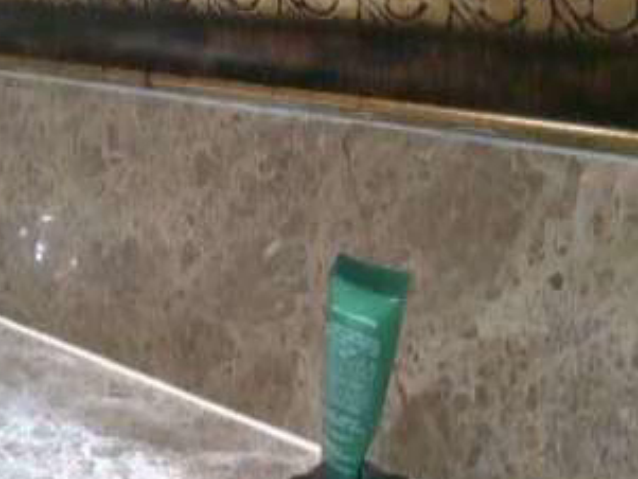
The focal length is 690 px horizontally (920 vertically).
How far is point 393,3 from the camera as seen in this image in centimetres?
28.1

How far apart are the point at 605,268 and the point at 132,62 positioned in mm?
249

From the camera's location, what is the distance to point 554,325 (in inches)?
10.93

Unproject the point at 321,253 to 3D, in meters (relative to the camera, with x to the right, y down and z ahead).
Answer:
(0.001, 0.005, 0.327)

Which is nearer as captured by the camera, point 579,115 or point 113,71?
point 579,115

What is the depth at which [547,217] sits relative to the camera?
27.4cm

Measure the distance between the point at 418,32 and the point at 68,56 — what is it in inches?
8.48

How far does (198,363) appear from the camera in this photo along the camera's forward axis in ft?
1.22

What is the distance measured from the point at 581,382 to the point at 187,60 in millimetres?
219

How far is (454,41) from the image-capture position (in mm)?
277

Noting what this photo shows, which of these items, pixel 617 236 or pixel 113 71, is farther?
pixel 113 71

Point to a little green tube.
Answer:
(361,363)

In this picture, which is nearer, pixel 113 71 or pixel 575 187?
pixel 575 187

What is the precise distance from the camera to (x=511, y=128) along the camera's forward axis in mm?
278

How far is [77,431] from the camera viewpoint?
1.114 ft

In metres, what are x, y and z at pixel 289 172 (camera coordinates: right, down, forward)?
(-0.014, -0.024, 0.330)

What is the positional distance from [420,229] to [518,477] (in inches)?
3.52

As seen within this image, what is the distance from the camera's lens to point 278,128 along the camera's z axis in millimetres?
330
